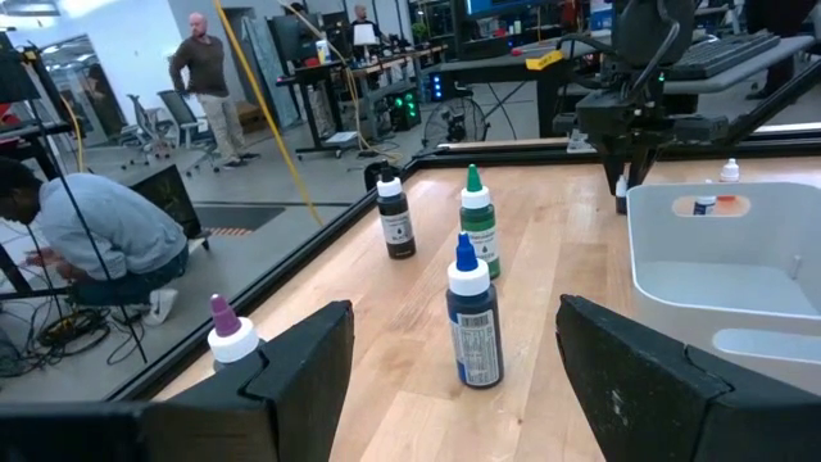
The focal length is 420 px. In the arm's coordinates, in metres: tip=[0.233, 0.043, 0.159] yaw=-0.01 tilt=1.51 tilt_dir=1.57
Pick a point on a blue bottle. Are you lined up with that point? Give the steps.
Blue bottle: pixel (471, 290)
Spot straight below the gripper: below the image
Error right in the image ≈ 0.015 m
Error up in the image ≈ 0.142 m
Image right, in the arm's axes = (cos(yaw), sin(yaw)) = (cos(-0.01), sin(-0.01)) = (1.000, -0.010)
Image up, in the arm's axes = (-sin(yaw), cos(yaw)) = (0.010, 1.000)
Move = error right × image right + error up × image up = 0.015 × (1.000, -0.010) + 0.142 × (0.010, 1.000) = (0.016, 0.142) m
Goal = tip + move = (0.233, 0.043) + (0.016, 0.142) = (0.249, 0.185) m
Length of the move = √(0.016² + 0.142²) = 0.143 m
Lined up (within 0.02 m)? 0.143 ≥ 0.02, so no
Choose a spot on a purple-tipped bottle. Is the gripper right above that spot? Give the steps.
Purple-tipped bottle: pixel (235, 340)
Spot straight below the gripper: below the image
Error right in the image ≈ -0.132 m
Error up in the image ≈ 0.111 m
Image right, in the arm's axes = (cos(yaw), sin(yaw)) = (cos(-0.01), sin(-0.01)) = (1.000, -0.010)
Image up, in the arm's axes = (-sin(yaw), cos(yaw)) = (0.010, 1.000)
Move = error right × image right + error up × image up = -0.132 × (1.000, -0.010) + 0.111 × (0.010, 1.000) = (-0.131, 0.112) m
Goal = tip + move = (0.233, 0.043) + (-0.131, 0.112) = (0.102, 0.155) m
Length of the move = √((-0.131)² + 0.112²) = 0.172 m
Lined up (within 0.02 m)? 0.172 ≥ 0.02, so no
